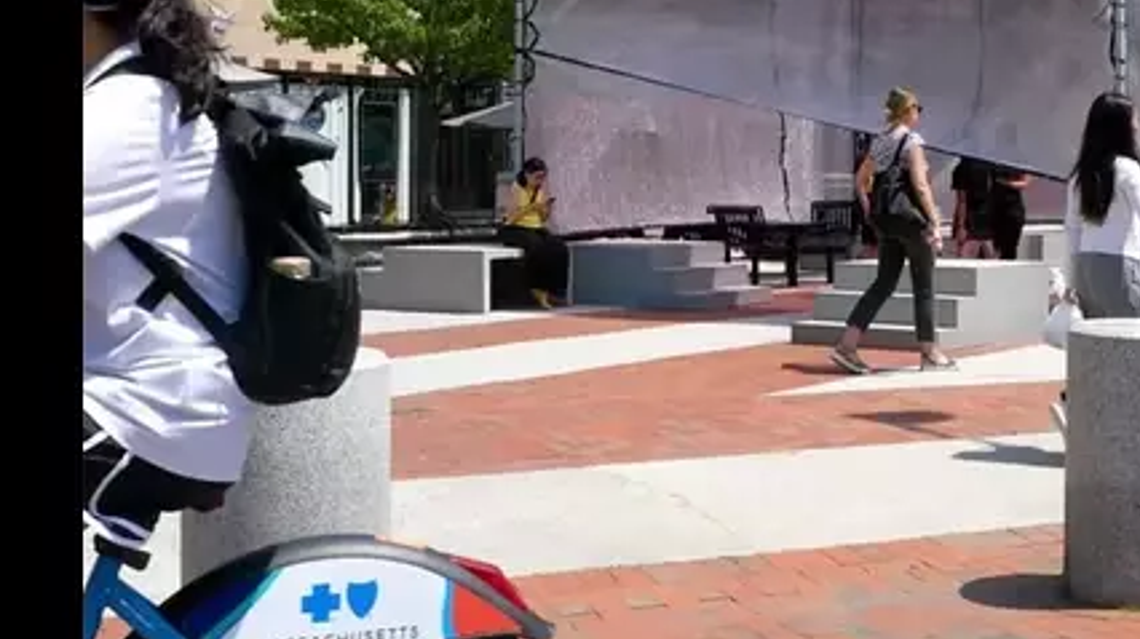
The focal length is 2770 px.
The black backpack seen at 279,268 is approximately 36 centimetres in width.
Seen from the camera, the cyclist wearing helmet seen at 153,204 lies at a depth of 447 centimetres.
